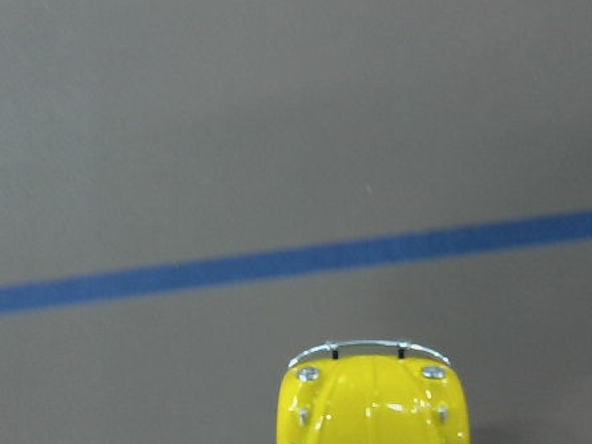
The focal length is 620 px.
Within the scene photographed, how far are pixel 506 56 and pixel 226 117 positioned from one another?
0.11m

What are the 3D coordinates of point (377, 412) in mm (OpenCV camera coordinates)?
(18, 42, 133)

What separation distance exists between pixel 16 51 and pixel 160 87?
2.45 inches

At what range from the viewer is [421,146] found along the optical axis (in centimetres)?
22.6

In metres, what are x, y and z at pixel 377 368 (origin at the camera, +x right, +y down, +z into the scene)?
(0.019, 0.034, 0.142)

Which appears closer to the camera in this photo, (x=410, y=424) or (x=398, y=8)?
(x=410, y=424)

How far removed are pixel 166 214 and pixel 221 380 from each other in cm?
6.4

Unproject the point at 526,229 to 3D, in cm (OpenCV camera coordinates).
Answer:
(8.1, 0.3, 21.2)

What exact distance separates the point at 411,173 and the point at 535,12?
3.18 inches

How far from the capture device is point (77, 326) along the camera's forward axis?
223 millimetres

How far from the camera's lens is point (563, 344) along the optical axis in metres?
0.20

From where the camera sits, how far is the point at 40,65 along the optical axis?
0.831 ft

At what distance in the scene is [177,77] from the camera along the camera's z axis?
0.805 feet

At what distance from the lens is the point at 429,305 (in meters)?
0.21

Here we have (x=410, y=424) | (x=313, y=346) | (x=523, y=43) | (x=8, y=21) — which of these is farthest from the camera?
(x=8, y=21)

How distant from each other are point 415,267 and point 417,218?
0.059ft

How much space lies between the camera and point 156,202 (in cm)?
23.2

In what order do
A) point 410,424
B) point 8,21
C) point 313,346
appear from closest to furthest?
point 410,424 < point 313,346 < point 8,21

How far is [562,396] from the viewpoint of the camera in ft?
0.65

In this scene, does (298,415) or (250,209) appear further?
(250,209)

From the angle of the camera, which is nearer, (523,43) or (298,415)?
(298,415)

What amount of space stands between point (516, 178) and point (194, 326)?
0.412 feet

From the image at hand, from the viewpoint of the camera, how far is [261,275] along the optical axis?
0.22m
